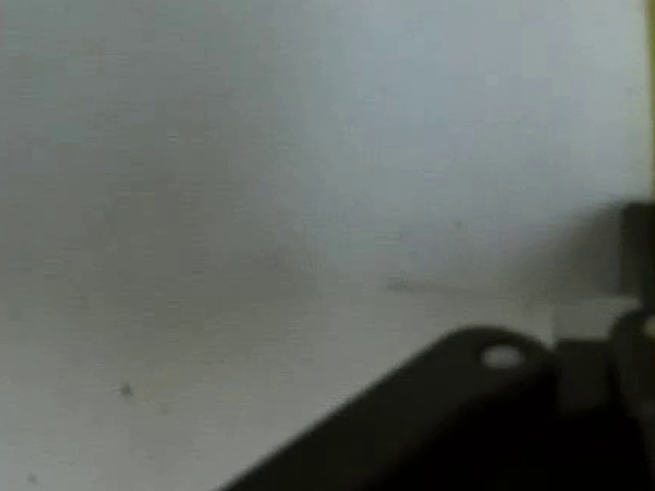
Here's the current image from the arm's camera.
- Depth of point <326, 2> from the viewer, in millimeters?
- Estimated at 159 mm.
- Tell me the distance from the camera to point <502, 110>. I need it in millimeters.
- The camera is 161 mm from point <502, 110>.
- Q: distance between point <338, 112> and point <296, 207>, in millimeters?
- They're about 16 mm apart.
- What depth would a depth sensor at the camera report for point <296, 207>, in millimeters?
- It's 170 mm away.
- depth of point <338, 112>
I need it in millimeters.
- That's 164 mm.
- How distant is point <371, 352> from point <115, 28>, in millimeters?
- About 61 mm, straight-line.
